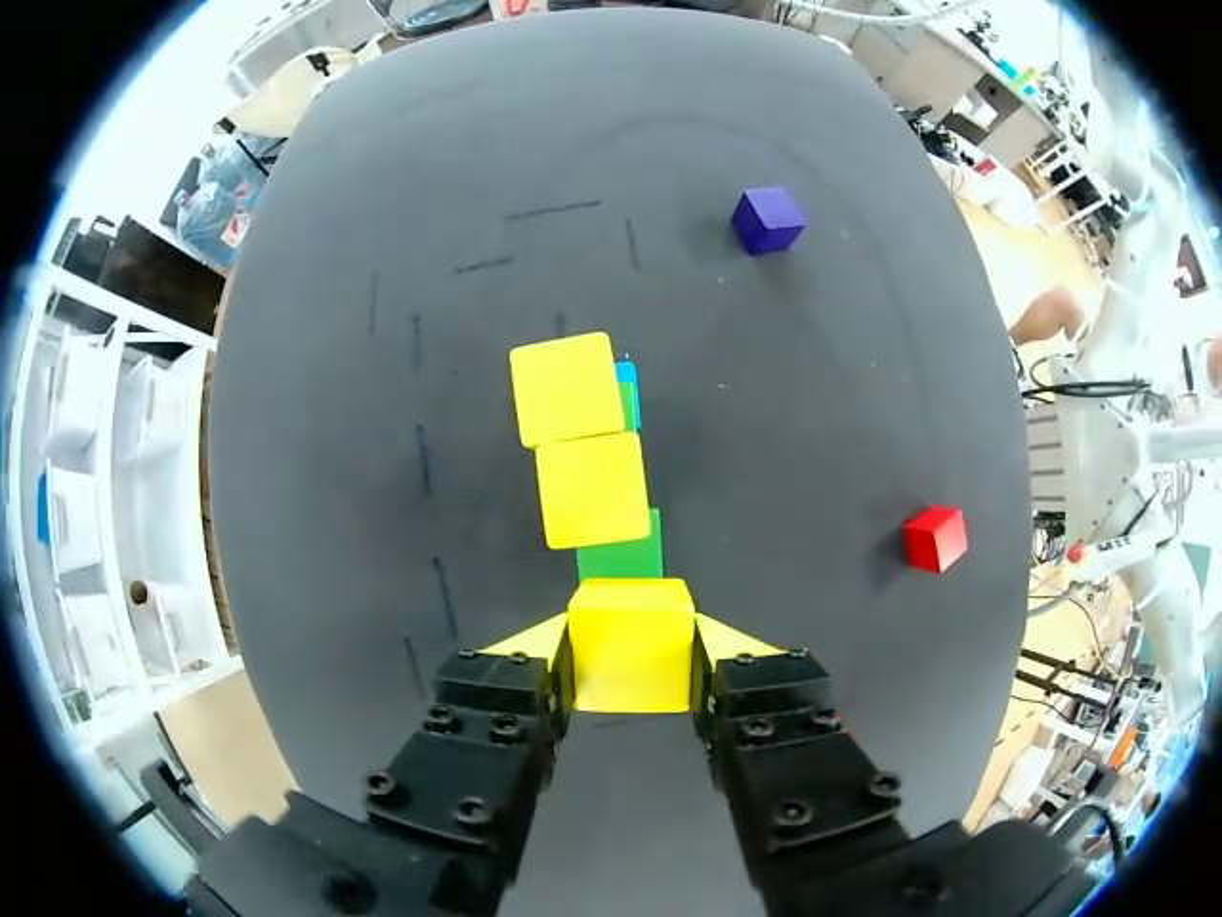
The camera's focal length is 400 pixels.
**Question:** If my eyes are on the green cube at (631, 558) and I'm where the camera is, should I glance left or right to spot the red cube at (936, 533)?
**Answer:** right

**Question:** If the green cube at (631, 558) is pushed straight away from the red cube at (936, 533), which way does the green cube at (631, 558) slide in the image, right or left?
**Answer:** left

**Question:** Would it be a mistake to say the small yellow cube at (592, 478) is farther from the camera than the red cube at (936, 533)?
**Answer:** yes

